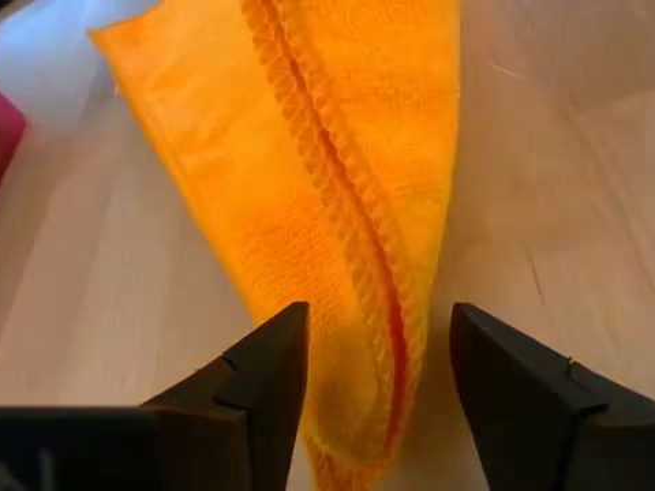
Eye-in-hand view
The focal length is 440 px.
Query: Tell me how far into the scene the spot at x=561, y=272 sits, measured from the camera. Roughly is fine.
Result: ~10 cm
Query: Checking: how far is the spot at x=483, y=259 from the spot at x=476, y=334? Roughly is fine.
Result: ~3 cm
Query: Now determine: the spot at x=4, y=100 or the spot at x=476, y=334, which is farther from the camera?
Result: the spot at x=4, y=100
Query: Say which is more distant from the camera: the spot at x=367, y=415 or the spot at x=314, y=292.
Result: the spot at x=314, y=292
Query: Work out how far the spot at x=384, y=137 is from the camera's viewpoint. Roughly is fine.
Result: ~13 cm
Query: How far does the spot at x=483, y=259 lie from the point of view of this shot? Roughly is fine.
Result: ~12 cm
